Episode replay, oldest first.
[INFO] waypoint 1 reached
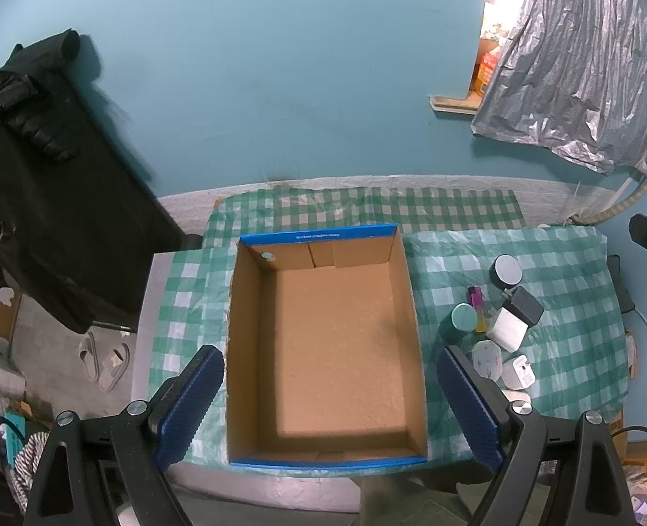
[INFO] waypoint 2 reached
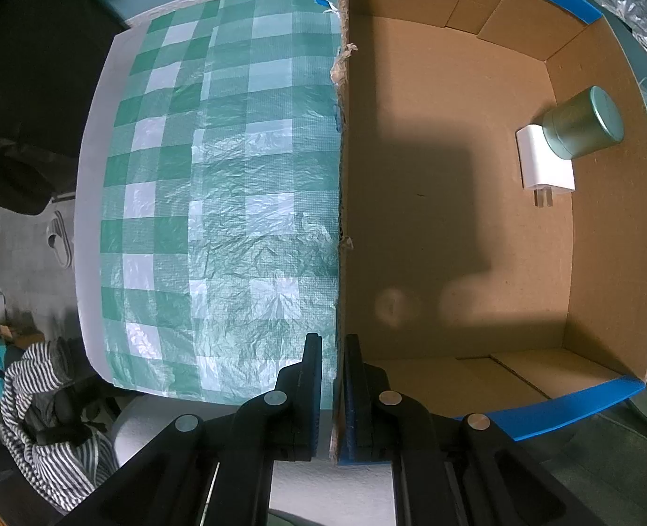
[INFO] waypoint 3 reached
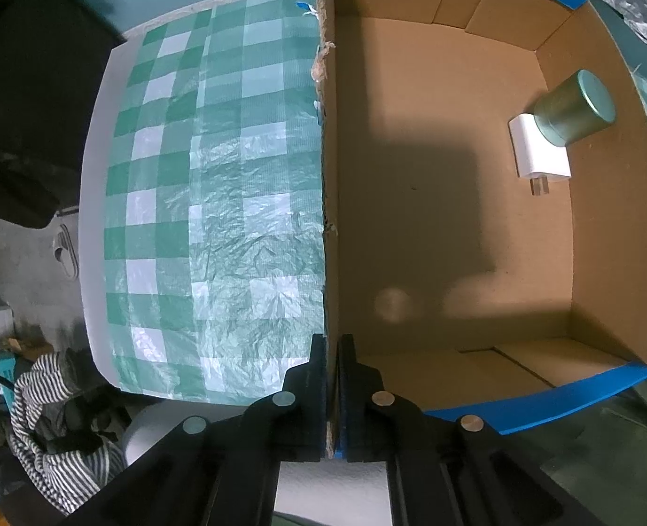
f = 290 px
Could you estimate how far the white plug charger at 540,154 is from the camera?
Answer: 16.4 centimetres
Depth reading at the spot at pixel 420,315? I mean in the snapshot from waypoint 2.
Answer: 19.8 centimetres
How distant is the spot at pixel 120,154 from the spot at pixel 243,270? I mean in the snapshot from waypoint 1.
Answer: 82.3 centimetres
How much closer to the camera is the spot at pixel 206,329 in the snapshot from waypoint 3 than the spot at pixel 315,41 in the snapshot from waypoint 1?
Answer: 31.8 centimetres
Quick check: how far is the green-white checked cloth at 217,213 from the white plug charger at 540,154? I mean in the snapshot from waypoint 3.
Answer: 25.5 centimetres
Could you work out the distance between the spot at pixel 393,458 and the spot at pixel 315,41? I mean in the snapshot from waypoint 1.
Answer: 79.3 centimetres
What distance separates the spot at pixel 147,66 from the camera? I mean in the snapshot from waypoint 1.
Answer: 52.4 centimetres
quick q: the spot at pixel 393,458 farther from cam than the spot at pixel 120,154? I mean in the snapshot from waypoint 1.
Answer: nope
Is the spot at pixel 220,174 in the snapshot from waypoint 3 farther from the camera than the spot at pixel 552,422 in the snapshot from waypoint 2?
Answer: yep
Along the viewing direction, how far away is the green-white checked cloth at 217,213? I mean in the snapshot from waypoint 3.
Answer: 20.7 centimetres
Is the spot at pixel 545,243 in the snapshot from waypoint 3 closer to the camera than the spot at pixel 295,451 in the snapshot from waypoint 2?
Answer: nope
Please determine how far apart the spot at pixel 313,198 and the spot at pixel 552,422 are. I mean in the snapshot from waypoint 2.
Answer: 20.0 centimetres
